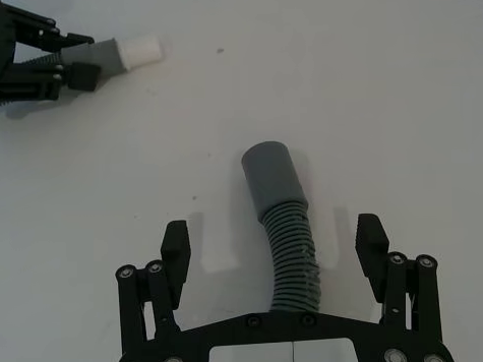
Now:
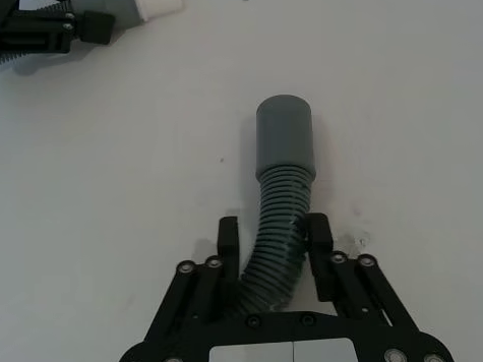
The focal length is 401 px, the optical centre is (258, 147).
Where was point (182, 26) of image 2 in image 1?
[162, 75]
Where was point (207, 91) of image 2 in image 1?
[183, 133]
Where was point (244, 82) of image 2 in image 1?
[216, 126]
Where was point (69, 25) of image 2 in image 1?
[59, 76]
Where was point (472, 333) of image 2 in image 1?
hidden
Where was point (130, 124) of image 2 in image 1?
[112, 164]
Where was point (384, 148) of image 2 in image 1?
[340, 185]
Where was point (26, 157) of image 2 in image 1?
[14, 194]
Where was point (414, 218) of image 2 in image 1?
hidden
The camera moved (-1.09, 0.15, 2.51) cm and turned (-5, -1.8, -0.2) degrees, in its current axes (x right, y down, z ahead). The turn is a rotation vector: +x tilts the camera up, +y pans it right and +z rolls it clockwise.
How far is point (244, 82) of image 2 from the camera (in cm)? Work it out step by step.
Match in image 1: (216, 126)
Lens distortion: small
Corrected for the turn = (216, 126) rotated by (5, 1.8, 0.2) degrees = (229, 91)
Shift in x = 229 - 244 = -15 px
Pixels from centre = 229 - 258 = -29 px
Depth = (focal length × move right - pixels from centre × move ahead) / shift = (401 × (-1.09) - (-29) × 2.51) / (-15) = (-437.09 - (-72.79)) / (-15) = -364.3 / (-15) = 24.3 cm
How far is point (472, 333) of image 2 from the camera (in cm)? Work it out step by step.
Match in image 1: hidden, so can't triangulate
Estimated depth ≈ 17.4 cm
